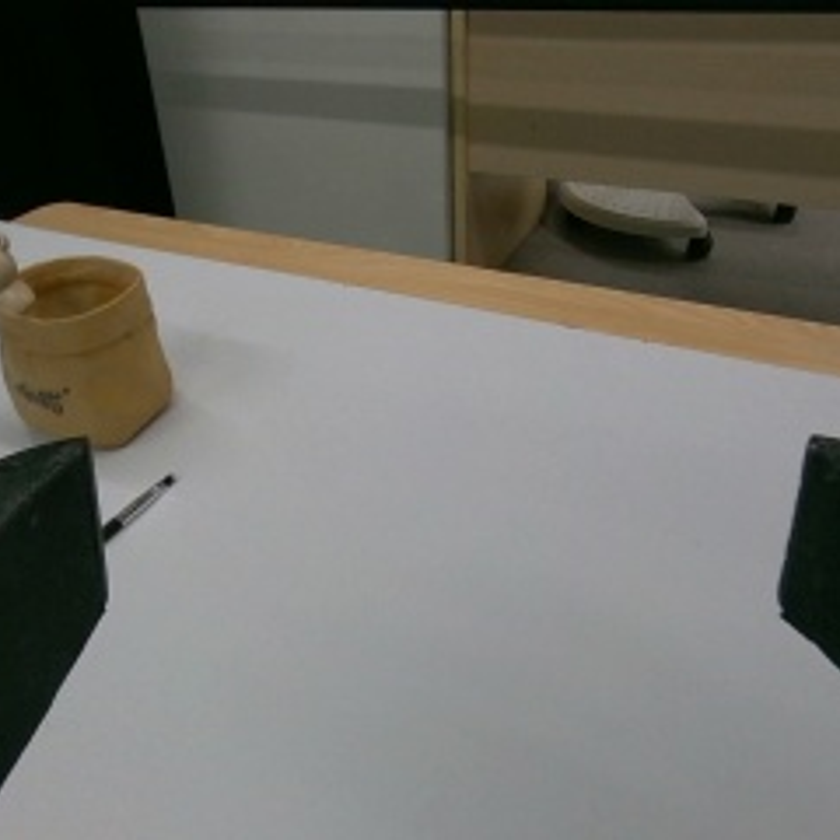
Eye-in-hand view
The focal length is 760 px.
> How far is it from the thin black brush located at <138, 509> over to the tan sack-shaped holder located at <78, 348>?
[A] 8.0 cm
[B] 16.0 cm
[A]
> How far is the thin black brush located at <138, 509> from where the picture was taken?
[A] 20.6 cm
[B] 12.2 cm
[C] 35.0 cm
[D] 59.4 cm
[C]
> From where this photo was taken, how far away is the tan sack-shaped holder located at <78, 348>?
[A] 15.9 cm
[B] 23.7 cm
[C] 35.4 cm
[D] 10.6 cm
[C]
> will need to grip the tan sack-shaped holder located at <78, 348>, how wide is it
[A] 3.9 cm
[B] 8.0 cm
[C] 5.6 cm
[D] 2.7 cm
[B]
